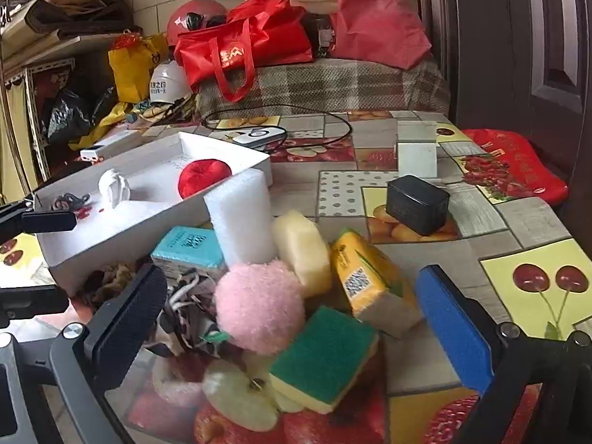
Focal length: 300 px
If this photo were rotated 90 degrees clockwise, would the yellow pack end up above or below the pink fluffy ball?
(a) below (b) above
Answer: a
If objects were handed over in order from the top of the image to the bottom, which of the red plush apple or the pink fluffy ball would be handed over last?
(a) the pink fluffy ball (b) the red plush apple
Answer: a
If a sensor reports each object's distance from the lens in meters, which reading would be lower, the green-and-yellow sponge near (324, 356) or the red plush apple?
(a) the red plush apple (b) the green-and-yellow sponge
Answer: b
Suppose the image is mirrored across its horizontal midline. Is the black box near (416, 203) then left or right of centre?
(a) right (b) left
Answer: a
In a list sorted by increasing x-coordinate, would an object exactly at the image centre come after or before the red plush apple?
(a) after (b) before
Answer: a
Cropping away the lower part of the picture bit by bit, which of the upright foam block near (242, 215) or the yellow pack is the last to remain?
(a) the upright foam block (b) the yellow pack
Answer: a
